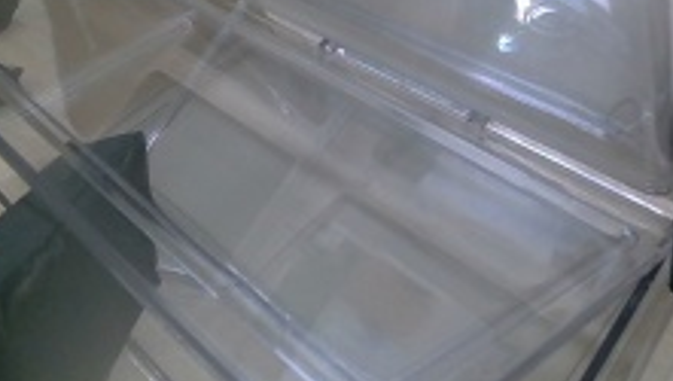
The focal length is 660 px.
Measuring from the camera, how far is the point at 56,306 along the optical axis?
0.075 meters

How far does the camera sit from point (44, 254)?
73mm

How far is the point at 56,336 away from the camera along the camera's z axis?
76mm

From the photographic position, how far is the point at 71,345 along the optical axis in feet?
0.260

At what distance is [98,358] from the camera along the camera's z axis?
0.282 feet
